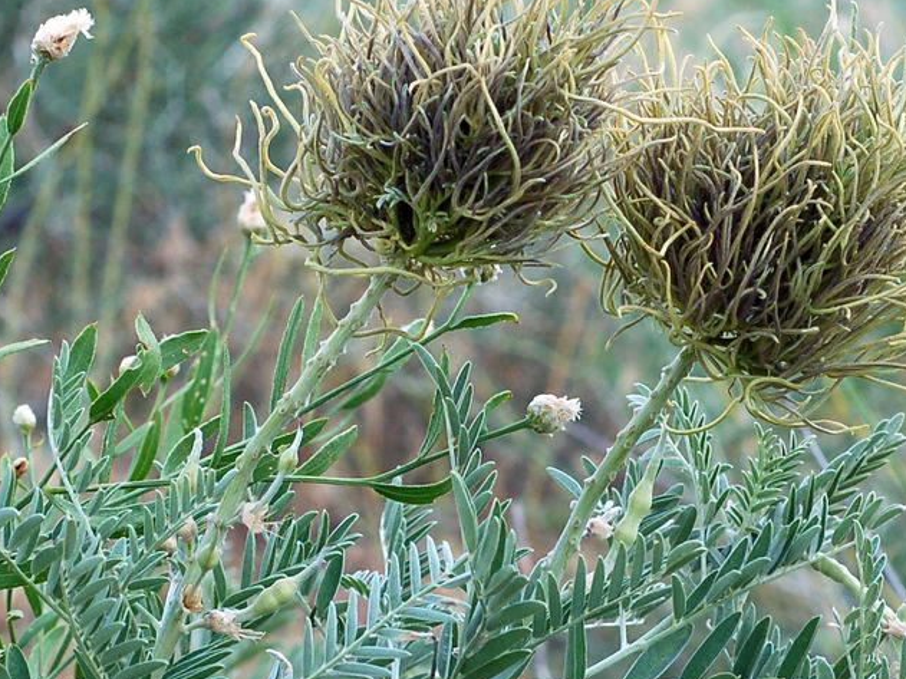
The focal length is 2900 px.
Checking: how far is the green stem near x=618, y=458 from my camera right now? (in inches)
Depth: 16.9 in.

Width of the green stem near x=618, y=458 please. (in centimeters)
About 0.3 cm.

